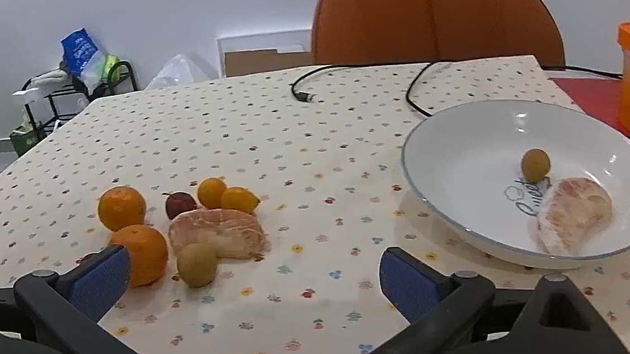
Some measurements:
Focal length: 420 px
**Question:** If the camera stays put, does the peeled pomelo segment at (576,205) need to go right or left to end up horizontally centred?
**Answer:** Left.

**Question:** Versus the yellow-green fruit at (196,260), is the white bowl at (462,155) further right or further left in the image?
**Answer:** Right.

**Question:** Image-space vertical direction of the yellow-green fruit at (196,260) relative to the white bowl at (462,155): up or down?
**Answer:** Down.

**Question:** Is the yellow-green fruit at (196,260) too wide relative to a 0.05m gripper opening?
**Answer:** No.

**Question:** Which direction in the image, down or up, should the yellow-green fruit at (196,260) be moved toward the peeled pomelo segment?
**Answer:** Up.

